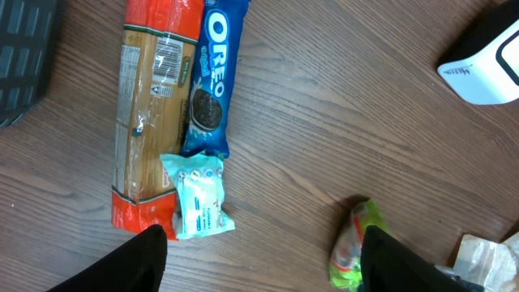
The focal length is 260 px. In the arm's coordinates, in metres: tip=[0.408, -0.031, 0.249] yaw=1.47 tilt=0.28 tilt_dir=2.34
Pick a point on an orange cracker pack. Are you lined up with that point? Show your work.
Orange cracker pack: at (163, 21)
Going straight down, the gripper lands at: (224, 128)
Error right in the picture ≈ -0.059 m
Error up in the picture ≈ 0.113 m
Picture right, in the arm's axes = (cos(yaw), sin(yaw)) = (cos(1.47), sin(1.47)) = (0.101, 0.995)
Picture up, in the arm's axes = (-sin(yaw), cos(yaw)) = (-0.995, 0.101)
Move = error right * picture right + error up * picture up = -0.059 * (0.101, 0.995) + 0.113 * (-0.995, 0.101) = (-0.118, -0.047) m
New position = tip + move = (0.408, -0.031) + (-0.118, -0.047) = (0.290, -0.078) m
Distance to move = sqrt((-0.118)^2 + (-0.047)^2) = 0.127 m
Lined up (within 0.02 m)? 0.127 >= 0.02, so no
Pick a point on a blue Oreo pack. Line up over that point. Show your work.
Blue Oreo pack: at (209, 47)
Going straight down, the gripper lands at: (224, 128)
Error right in the picture ≈ -0.014 m
Error up in the picture ≈ 0.091 m
Picture right, in the arm's axes = (cos(yaw), sin(yaw)) = (cos(1.47), sin(1.47)) = (0.101, 0.995)
Picture up, in the arm's axes = (-sin(yaw), cos(yaw)) = (-0.995, 0.101)
Move = error right * picture right + error up * picture up = -0.014 * (0.101, 0.995) + 0.091 * (-0.995, 0.101) = (-0.092, -0.005) m
New position = tip + move = (0.408, -0.031) + (-0.092, -0.005) = (0.316, -0.036) m
Distance to move = sqrt((-0.092)^2 + (-0.005)^2) = 0.092 m
Lined up to begin with (within 0.02 m)? 0.092 >= 0.02, so no
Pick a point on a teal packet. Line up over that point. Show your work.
Teal packet: at (200, 221)
Going straight down, the gripper lands at: (224, 128)
Error right in the picture ≈ -0.033 m
Error up in the picture ≈ -0.112 m
Picture right, in the arm's axes = (cos(yaw), sin(yaw)) = (cos(1.47), sin(1.47)) = (0.101, 0.995)
Picture up, in the arm's axes = (-sin(yaw), cos(yaw)) = (-0.995, 0.101)
Move = error right * picture right + error up * picture up = -0.033 * (0.101, 0.995) + (-0.112) * (-0.995, 0.101) = (0.108, -0.044) m
New position = tip + move = (0.408, -0.031) + (0.108, -0.044) = (0.516, -0.075) m
Distance to move = sqrt(0.108^2 + (-0.044)^2) = 0.117 m
Lined up to begin with (within 0.02 m)? 0.117 >= 0.02, so no
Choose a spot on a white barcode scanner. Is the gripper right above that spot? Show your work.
White barcode scanner: at (478, 69)
Going straight down, the gripper lands at: (224, 128)
Error right in the picture ≈ 0.305 m
Error up in the picture ≈ 0.073 m
Picture right, in the arm's axes = (cos(yaw), sin(yaw)) = (cos(1.47), sin(1.47)) = (0.101, 0.995)
Picture up, in the arm's axes = (-sin(yaw), cos(yaw)) = (-0.995, 0.101)
Move = error right * picture right + error up * picture up = 0.305 * (0.101, 0.995) + 0.073 * (-0.995, 0.101) = (-0.042, 0.311) m
New position = tip + move = (0.408, -0.031) + (-0.042, 0.311) = (0.366, 0.280) m
Distance to move = sqrt((-0.042)^2 + 0.311^2) = 0.314 m
Lined up (within 0.02 m)? 0.314 >= 0.02, so no
